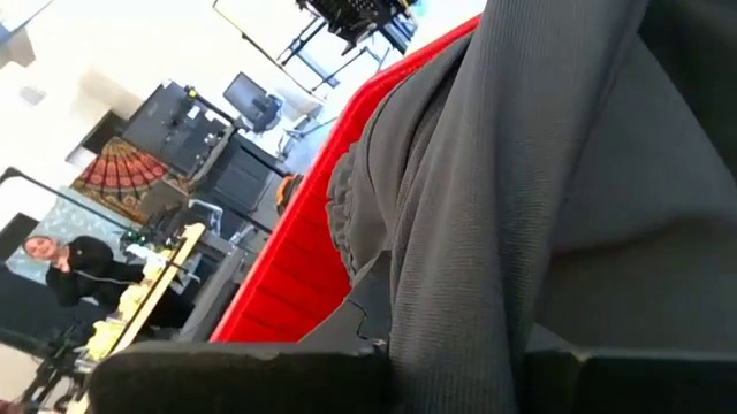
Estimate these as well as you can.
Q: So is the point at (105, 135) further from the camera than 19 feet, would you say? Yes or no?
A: no
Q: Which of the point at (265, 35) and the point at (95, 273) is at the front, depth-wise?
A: Of the point at (265, 35) and the point at (95, 273), nearest the camera position is the point at (95, 273).
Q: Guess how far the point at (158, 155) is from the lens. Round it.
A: The point at (158, 155) has a depth from the camera of 11 feet.
